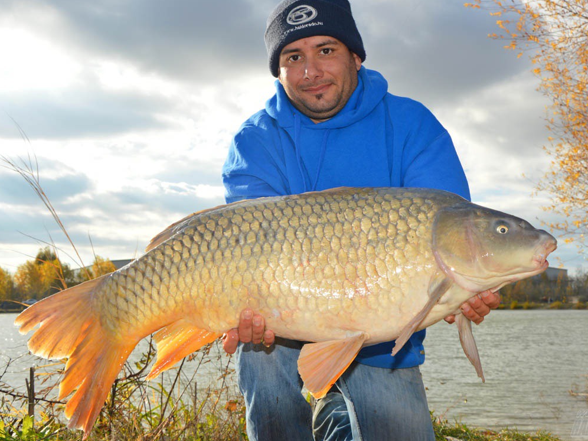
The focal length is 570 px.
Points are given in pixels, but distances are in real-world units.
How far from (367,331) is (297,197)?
0.49 meters

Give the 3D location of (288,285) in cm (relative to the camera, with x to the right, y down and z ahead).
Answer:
(-1, 20, 179)

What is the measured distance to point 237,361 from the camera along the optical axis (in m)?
2.35

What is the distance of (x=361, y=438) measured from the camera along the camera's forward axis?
2.19 meters

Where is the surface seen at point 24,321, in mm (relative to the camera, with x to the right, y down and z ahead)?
(-850, 318, 1852)

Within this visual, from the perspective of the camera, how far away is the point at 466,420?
6.34 m

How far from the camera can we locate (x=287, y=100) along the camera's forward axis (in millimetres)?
2616

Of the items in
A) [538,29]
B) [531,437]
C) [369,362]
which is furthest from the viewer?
[538,29]

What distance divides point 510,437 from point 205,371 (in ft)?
8.95

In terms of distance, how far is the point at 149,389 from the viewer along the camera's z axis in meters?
4.58

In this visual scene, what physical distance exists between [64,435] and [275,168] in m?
1.77

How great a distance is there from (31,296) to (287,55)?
2825 mm

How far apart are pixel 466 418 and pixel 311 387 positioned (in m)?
5.36

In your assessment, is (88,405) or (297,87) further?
(297,87)

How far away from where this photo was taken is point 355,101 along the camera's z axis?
2.56 m

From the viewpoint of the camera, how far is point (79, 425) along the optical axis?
5.83 feet

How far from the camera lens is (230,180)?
2.53m

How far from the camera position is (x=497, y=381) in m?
9.69

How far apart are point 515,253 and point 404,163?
80 cm

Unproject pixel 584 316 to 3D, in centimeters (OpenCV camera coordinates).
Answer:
(2030, 670, 3887)

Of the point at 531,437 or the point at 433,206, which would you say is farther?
the point at 531,437

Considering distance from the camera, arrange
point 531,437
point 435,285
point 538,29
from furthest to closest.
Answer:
point 538,29, point 531,437, point 435,285

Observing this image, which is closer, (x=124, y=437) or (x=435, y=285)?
(x=435, y=285)
